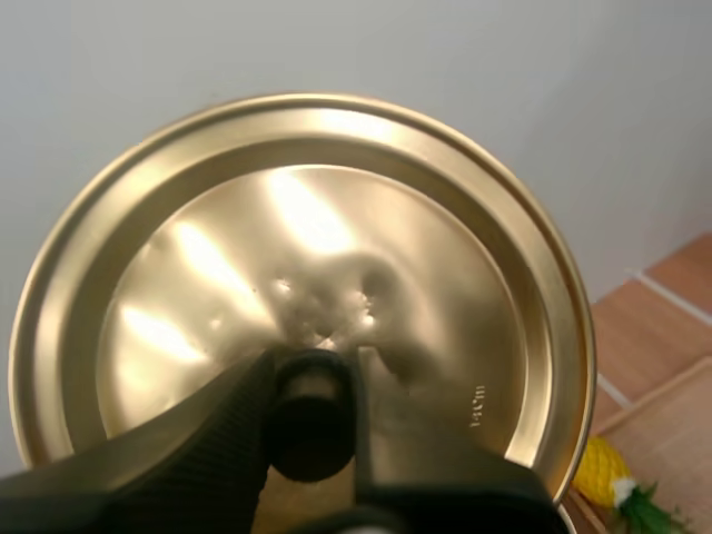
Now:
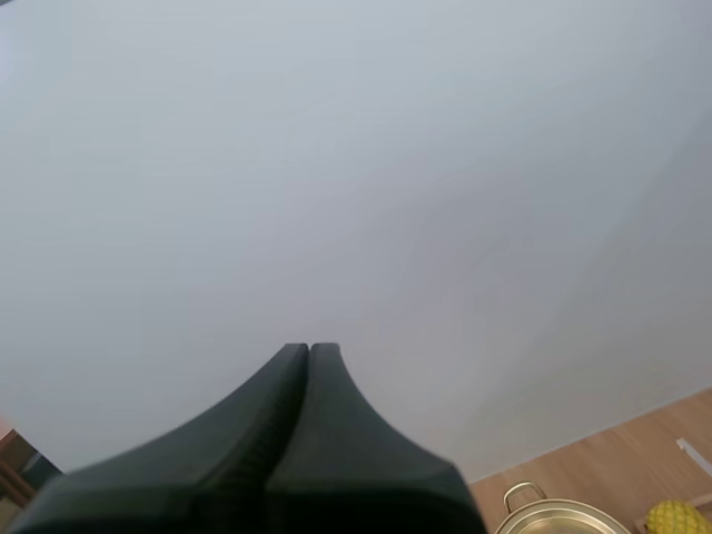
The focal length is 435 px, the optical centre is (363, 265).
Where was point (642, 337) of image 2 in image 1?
hidden
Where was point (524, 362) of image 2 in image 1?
hidden
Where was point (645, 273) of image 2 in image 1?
[558, 193]
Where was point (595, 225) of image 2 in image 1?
[509, 139]
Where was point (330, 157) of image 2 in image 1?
[92, 49]
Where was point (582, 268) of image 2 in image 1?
hidden
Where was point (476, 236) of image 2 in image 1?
hidden
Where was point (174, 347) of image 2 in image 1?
out of view
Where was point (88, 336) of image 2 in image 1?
out of view
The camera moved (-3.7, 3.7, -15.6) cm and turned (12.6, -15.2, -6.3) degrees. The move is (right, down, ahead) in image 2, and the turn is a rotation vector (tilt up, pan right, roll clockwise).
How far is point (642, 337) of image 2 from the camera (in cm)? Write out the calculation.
In image 1: hidden, so can't triangulate
Depth by eye ~ 59.3 cm
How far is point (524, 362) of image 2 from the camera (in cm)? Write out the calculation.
In image 1: hidden, so can't triangulate
Depth by eye ~ 58.7 cm
